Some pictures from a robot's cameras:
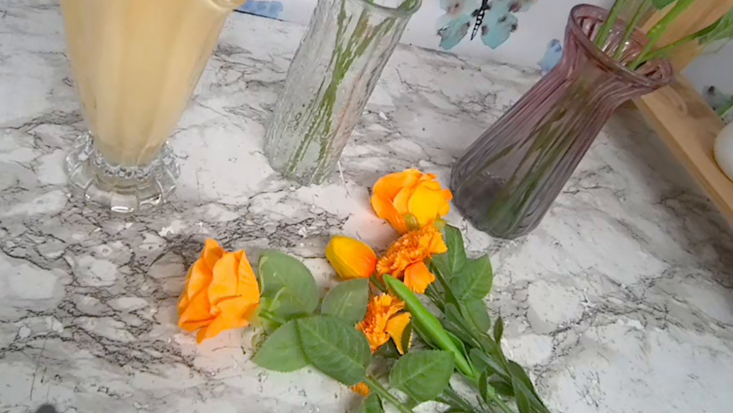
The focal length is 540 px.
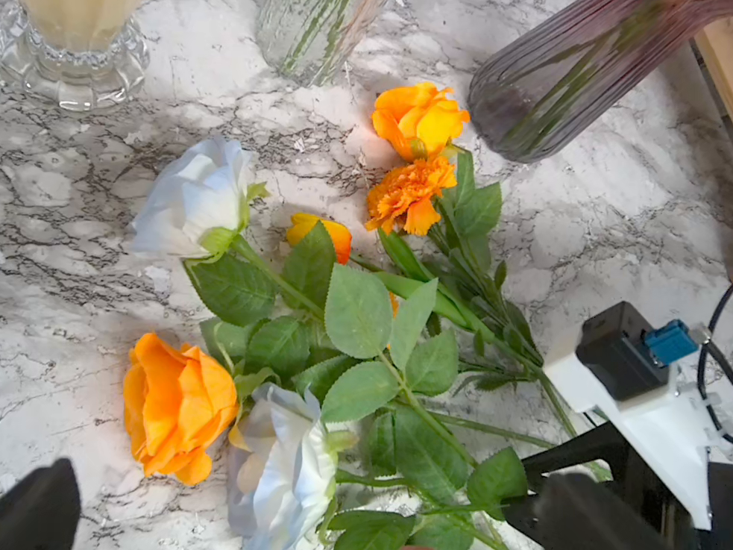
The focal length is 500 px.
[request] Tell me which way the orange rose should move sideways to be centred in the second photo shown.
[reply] Right
